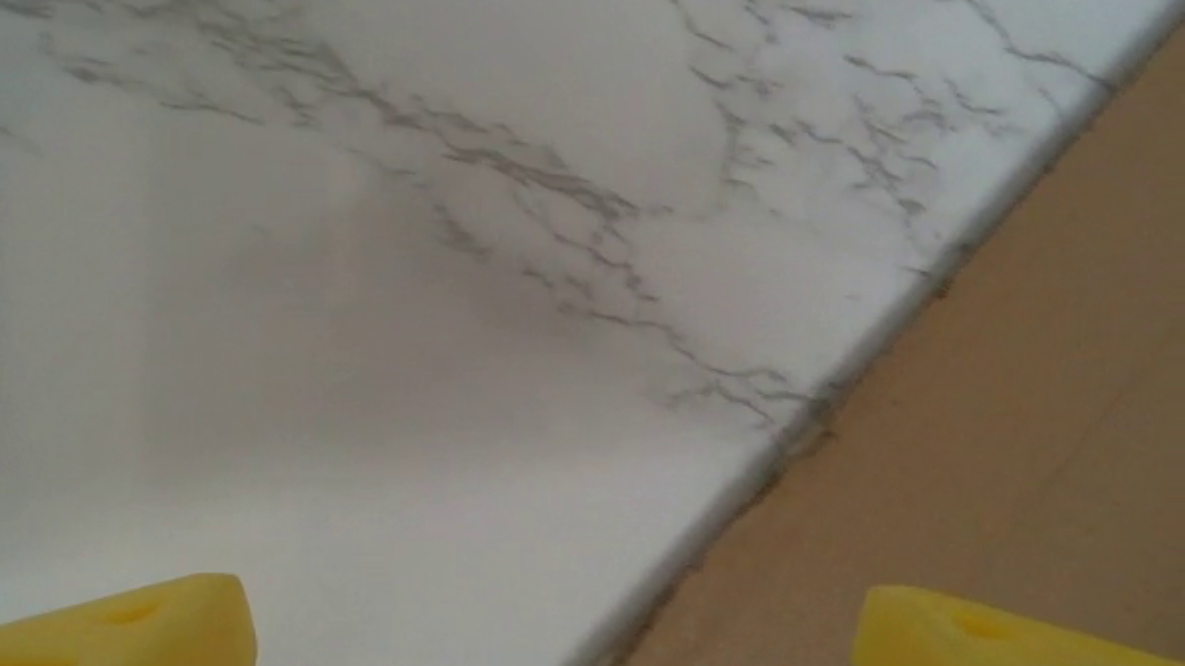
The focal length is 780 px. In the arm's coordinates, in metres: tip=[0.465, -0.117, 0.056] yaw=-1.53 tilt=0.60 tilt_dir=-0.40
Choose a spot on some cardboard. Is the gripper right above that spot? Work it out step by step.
Cardboard: at (1001, 462)
Where the gripper would land: (492, 554)
Error right in the image ≈ 0.107 m
Error up in the image ≈ 0.014 m
Image right, in the arm's axes = (cos(yaw), sin(yaw)) = (cos(-1.53), sin(-1.53)) = (0.041, -0.999)
Image up, in the arm's axes = (-sin(yaw), cos(yaw)) = (0.999, 0.041)
Move = error right × image right + error up × image up = 0.107 × (0.041, -0.999) + 0.014 × (0.999, 0.041) = (0.018, -0.106) m
Target = tip + move = (0.465, -0.117) + (0.018, -0.106) = (0.483, -0.223) m
Length of the move = √(0.018² + (-0.106)²) = 0.108 m
Lined up (within 0.02 m)? 0.108 ≥ 0.02, so no
